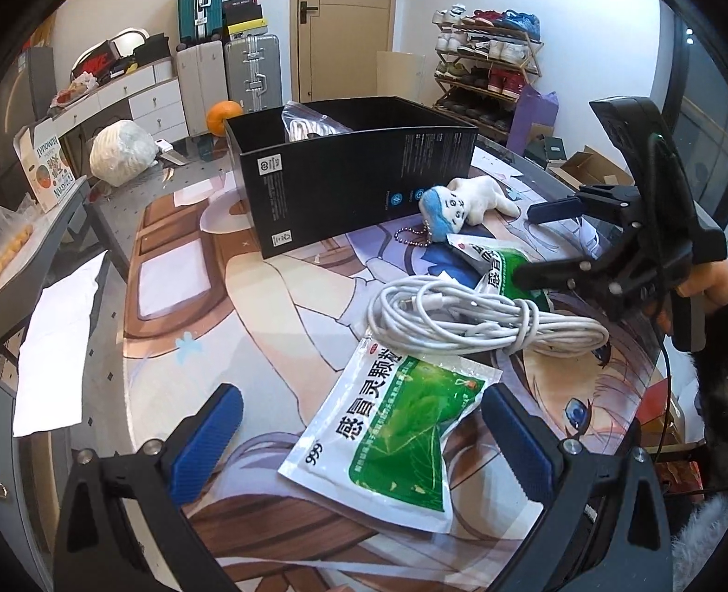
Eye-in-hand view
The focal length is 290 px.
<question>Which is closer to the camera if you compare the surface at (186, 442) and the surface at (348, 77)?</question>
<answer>surface at (186, 442)</answer>
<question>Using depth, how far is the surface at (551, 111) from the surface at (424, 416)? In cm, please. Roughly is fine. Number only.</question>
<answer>169</answer>
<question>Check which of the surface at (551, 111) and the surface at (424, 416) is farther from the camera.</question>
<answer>surface at (551, 111)</answer>
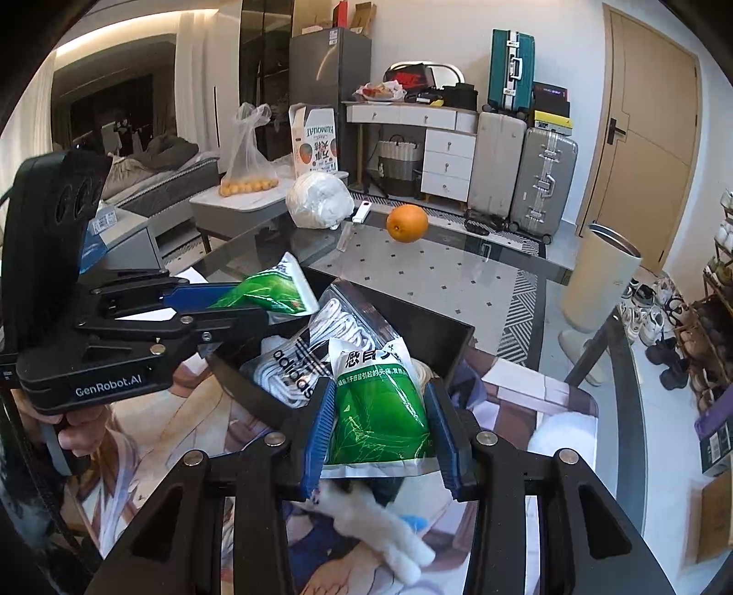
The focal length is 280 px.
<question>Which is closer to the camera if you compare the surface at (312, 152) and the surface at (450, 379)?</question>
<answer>surface at (450, 379)</answer>
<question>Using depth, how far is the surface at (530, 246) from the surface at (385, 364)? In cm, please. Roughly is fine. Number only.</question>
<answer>174</answer>
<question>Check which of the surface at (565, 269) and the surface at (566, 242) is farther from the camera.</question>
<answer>surface at (566, 242)</answer>
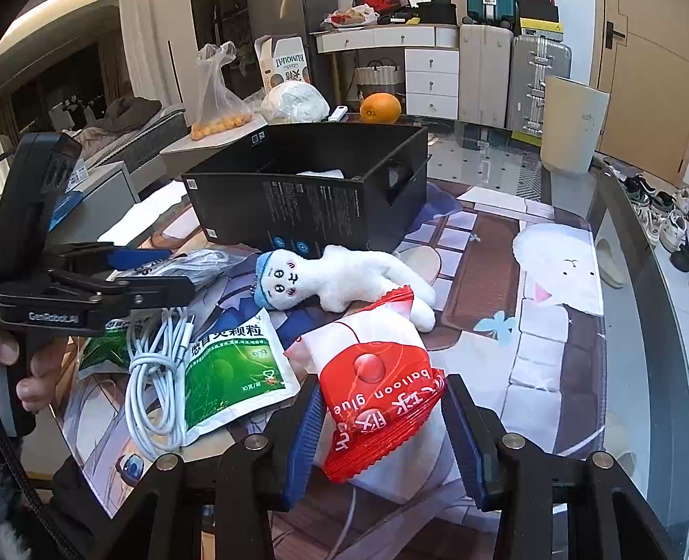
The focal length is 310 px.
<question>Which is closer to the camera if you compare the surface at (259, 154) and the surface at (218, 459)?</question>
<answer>surface at (218, 459)</answer>
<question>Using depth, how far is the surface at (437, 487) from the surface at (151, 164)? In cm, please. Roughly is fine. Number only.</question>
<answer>205</answer>
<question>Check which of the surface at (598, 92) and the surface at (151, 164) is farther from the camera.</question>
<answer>surface at (151, 164)</answer>
